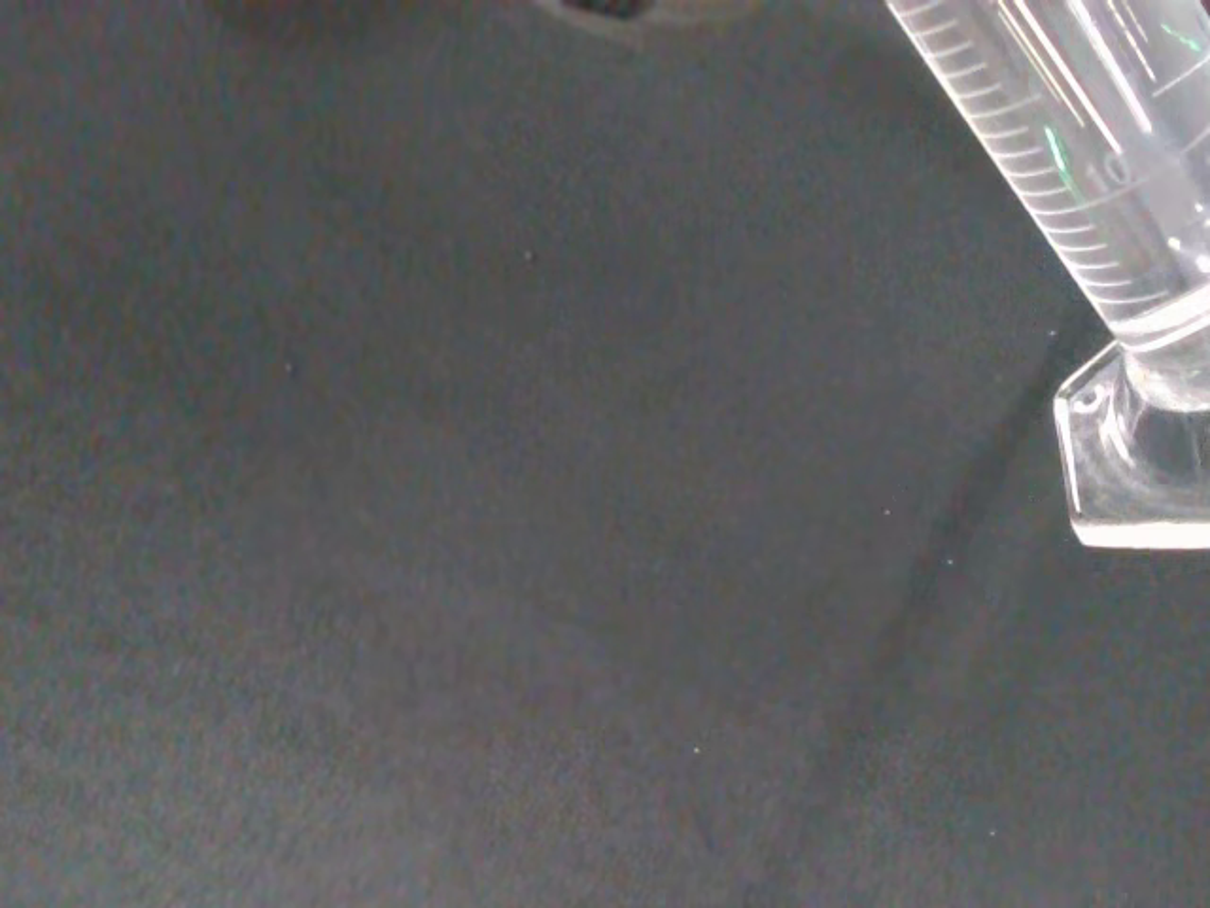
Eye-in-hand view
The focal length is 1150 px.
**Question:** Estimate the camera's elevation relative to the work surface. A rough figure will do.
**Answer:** 10 inches.

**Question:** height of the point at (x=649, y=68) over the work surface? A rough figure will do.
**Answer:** 0 inches.

